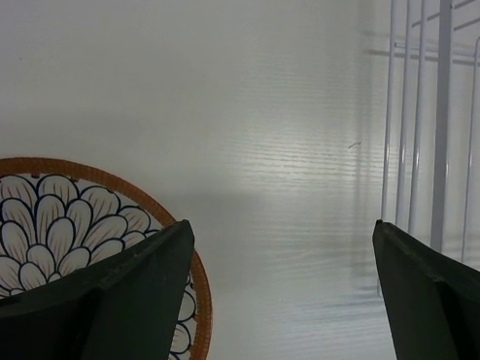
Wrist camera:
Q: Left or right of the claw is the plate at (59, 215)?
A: left
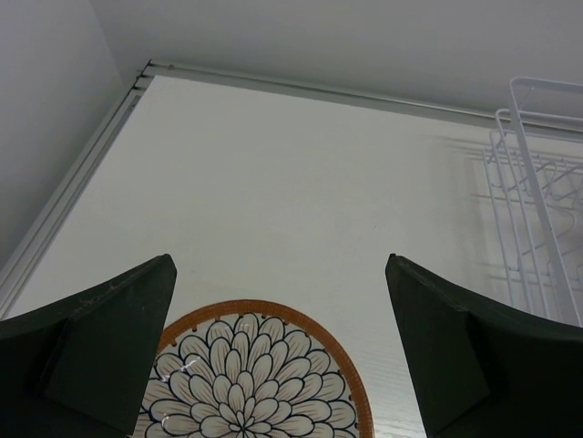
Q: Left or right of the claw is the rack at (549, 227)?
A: right
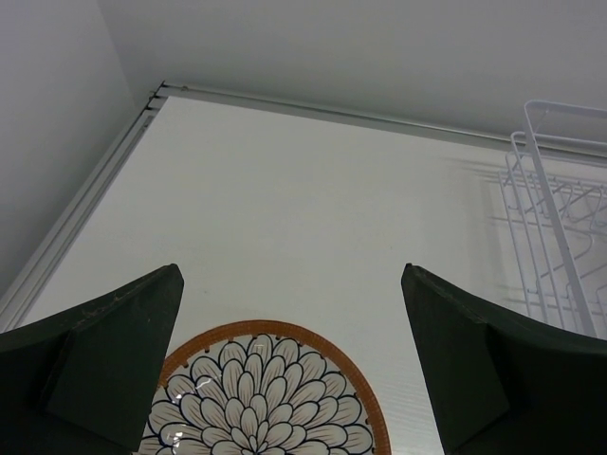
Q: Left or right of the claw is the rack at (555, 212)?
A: right
